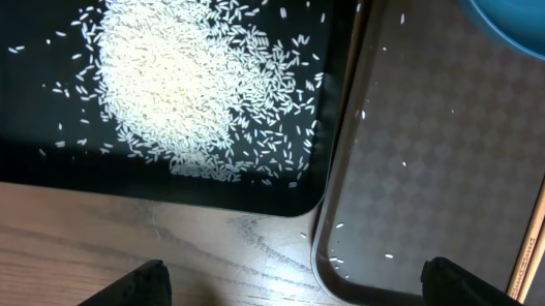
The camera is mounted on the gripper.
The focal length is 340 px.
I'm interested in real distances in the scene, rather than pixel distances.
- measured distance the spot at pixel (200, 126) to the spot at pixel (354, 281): 18.3 centimetres
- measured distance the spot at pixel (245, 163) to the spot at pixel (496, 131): 20.2 centimetres
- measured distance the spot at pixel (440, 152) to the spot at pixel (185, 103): 20.2 centimetres
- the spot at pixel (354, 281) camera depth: 28.3 centimetres
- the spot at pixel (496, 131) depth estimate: 25.6 centimetres
